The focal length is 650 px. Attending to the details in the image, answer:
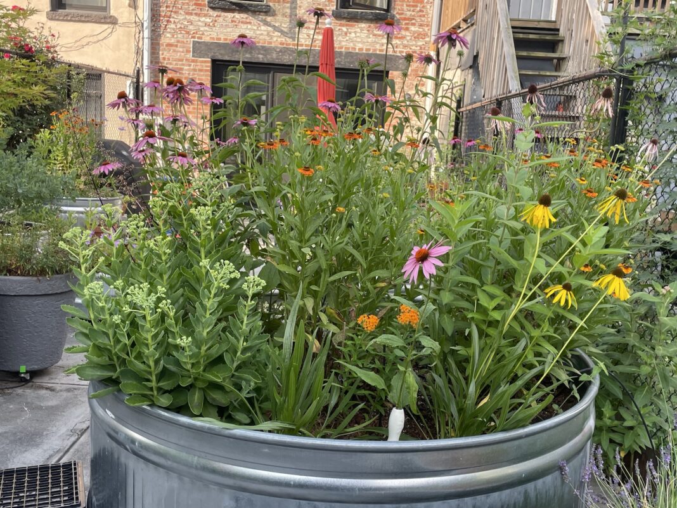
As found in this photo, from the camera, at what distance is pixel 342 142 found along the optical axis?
6.41 feet

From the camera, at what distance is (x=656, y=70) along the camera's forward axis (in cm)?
273

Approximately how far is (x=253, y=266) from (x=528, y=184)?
0.83m

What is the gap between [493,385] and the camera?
4.65 feet

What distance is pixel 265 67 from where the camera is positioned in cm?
1064

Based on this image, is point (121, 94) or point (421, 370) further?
point (121, 94)

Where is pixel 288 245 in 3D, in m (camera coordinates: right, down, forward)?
(-0.13, -0.02, 1.66)

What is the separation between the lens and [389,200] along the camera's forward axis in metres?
1.92

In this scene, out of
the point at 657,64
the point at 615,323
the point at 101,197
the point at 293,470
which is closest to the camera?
the point at 293,470

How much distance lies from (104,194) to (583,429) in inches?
145

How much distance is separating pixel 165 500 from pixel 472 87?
8681 mm

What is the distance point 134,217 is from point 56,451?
1.49 m

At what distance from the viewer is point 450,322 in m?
1.46

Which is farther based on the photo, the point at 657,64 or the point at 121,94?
the point at 657,64

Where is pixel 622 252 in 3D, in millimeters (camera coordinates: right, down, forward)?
(563, -4, 1286)

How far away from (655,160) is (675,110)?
22cm

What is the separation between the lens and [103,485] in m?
1.35

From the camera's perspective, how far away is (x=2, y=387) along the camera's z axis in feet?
10.5

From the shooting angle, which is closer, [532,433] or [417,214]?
[532,433]

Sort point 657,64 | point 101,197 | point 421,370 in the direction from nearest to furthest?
point 421,370, point 657,64, point 101,197

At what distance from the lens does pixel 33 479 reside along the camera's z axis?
2168mm

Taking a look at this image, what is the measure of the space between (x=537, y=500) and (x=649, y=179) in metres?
1.64

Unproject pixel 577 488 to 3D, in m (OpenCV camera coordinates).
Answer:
(0.49, 0.48, 1.33)
